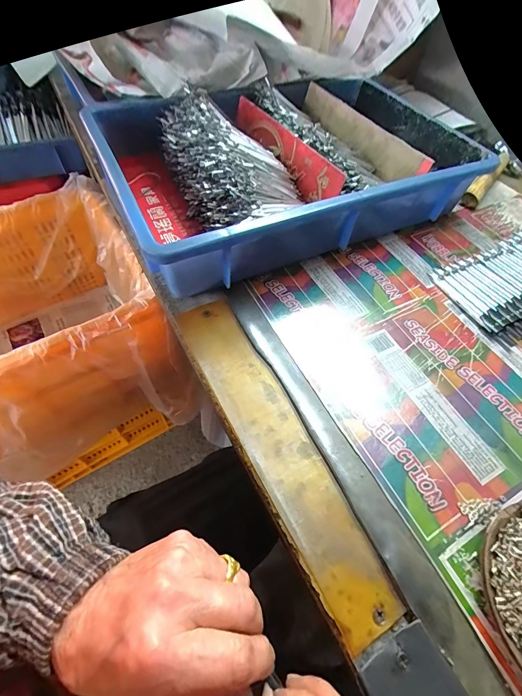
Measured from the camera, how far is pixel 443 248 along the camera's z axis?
41.0 centimetres

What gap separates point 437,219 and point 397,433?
0.315 metres

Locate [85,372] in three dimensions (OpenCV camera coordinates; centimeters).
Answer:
(-28.2, 4.0, 52.3)

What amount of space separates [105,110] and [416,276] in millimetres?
420

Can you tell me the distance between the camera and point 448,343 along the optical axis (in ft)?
1.079

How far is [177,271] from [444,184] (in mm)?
320

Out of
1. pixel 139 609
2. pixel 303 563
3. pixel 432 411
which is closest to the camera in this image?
pixel 139 609

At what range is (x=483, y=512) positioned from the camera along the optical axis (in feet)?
0.796

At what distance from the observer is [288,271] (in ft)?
1.206

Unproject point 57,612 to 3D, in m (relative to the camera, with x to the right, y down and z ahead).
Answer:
(-0.108, 0.140, 0.172)

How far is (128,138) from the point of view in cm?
41.0

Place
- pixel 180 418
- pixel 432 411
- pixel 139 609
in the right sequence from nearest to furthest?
pixel 139 609, pixel 432 411, pixel 180 418

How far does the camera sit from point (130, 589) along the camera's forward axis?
0.170m

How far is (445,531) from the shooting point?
0.234 m

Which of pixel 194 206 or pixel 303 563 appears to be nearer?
pixel 303 563

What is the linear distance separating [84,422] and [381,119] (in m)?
0.716

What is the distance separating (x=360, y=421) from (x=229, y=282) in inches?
7.23

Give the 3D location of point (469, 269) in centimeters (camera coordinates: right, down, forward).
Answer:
(24.6, -9.3, 38.5)

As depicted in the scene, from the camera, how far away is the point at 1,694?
184 mm

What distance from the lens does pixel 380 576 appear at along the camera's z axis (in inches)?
8.55

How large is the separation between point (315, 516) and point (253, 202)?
28.5 cm

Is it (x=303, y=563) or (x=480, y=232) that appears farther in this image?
(x=480, y=232)
